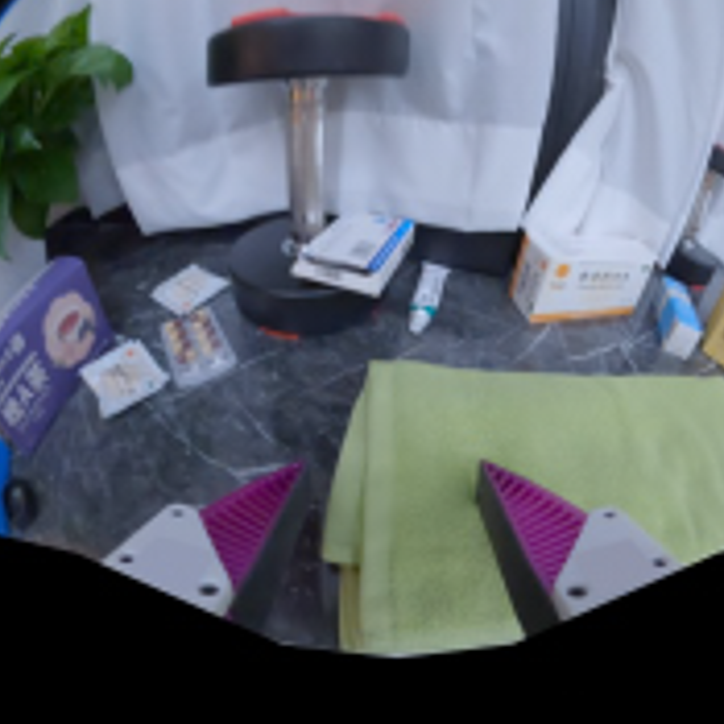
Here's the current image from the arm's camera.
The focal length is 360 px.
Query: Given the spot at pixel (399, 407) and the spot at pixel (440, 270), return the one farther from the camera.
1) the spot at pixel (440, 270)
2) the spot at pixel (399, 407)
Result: 1)
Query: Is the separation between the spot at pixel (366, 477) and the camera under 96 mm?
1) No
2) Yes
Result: 1)
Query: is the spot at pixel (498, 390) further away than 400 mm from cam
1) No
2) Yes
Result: 1)
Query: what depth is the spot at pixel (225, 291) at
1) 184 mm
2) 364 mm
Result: 2)
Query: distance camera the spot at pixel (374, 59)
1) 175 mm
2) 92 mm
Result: 1)
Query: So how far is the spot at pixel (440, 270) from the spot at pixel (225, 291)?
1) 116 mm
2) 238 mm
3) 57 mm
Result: 2)
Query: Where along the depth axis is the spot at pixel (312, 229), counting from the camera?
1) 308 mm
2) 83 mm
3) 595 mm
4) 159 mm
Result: 1)
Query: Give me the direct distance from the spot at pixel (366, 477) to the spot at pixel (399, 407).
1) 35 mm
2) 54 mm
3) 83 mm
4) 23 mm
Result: 2)
